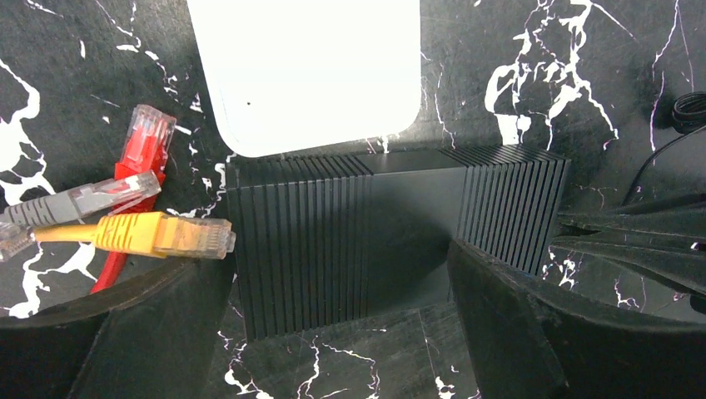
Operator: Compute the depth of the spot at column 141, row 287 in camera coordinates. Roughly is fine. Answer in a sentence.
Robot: Relative to the camera, the spot at column 141, row 287 sits at a depth of 9 centimetres.
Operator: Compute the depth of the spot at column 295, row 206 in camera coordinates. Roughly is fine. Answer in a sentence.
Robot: Relative to the camera, the spot at column 295, row 206 sits at a depth of 12 centimetres.
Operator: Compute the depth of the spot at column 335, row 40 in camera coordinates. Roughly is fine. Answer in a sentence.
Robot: Relative to the camera, the spot at column 335, row 40 sits at a depth of 11 centimetres.
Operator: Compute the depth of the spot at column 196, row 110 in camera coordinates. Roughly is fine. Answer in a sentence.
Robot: Relative to the camera, the spot at column 196, row 110 sits at a depth of 13 centimetres.
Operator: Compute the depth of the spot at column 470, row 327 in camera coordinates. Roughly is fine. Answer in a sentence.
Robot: Relative to the camera, the spot at column 470, row 327 sits at a depth of 12 centimetres.
